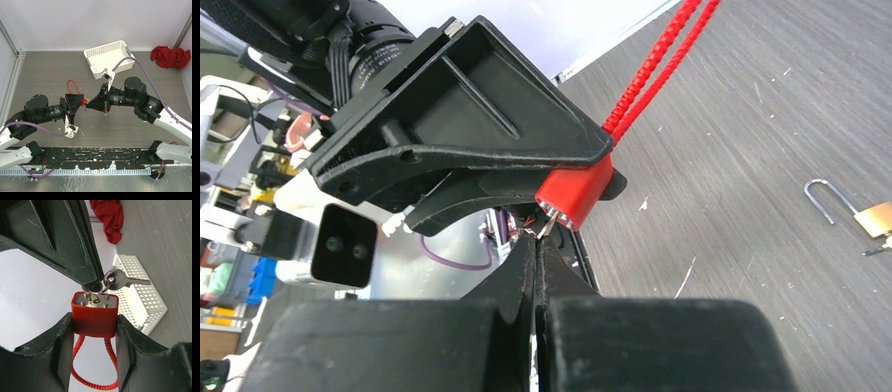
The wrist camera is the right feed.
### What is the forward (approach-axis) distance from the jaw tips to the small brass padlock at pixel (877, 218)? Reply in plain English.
The fingertips would draw level with the small brass padlock at pixel (877, 218) after a forward move of 4.4in.

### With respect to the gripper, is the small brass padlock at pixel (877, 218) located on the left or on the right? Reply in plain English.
To bring the tool in line with the small brass padlock at pixel (877, 218), nudge it right.

